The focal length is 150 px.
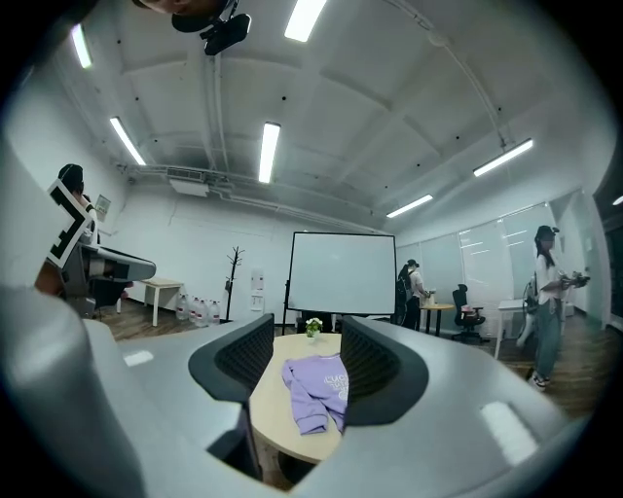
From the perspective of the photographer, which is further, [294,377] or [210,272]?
[210,272]

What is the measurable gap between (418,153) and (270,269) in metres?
4.159

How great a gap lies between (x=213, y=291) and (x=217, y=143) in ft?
10.121

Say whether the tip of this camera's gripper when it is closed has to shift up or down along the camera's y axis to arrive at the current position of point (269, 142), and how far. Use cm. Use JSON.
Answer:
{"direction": "up", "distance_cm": 139.6}

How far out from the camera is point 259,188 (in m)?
3.517

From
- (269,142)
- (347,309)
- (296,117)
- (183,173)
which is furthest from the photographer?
(183,173)

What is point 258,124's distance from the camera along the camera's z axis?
2101mm

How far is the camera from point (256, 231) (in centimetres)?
349.2

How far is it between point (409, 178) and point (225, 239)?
15.229 ft

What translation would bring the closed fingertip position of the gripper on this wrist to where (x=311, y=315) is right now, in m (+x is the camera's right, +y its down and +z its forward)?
(0.038, 0.938, 1.830)

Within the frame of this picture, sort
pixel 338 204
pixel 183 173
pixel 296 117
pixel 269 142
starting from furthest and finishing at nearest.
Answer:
pixel 338 204, pixel 183 173, pixel 296 117, pixel 269 142

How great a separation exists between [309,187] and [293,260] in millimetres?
2932

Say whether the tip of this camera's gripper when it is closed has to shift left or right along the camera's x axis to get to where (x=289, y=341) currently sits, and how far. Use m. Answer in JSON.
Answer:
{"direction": "left", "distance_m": 0.116}

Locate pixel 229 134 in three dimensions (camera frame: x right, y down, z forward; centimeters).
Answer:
(-153.1, -212.6, 224.2)

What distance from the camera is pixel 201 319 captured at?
7.674ft

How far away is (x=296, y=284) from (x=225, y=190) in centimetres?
271.3

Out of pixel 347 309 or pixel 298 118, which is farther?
pixel 298 118

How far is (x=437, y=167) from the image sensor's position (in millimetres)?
2292

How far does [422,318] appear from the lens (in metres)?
2.896

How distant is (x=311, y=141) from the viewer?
251.8 cm

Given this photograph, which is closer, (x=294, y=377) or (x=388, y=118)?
(x=294, y=377)

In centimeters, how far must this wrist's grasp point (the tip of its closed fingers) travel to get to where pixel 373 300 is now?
161.0

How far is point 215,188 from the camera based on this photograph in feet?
9.278

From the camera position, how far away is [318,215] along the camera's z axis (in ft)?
11.471

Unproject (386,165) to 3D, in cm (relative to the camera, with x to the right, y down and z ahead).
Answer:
(177.7, -179.8, 288.5)

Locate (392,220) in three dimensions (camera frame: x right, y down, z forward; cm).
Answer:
(290.1, -84.7, 465.1)

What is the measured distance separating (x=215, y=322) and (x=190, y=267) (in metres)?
1.316
